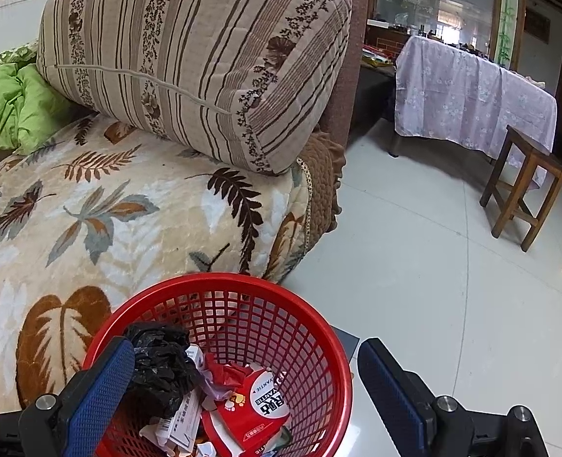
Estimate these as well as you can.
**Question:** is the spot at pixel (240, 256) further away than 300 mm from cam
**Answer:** Yep.

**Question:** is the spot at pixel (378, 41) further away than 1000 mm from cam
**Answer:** Yep.

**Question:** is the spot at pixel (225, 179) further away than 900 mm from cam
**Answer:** Nope.

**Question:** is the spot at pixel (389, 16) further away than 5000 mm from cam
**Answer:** Nope.

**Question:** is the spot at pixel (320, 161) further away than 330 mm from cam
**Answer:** Yep.

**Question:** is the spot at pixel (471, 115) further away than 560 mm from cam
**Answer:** Yep.

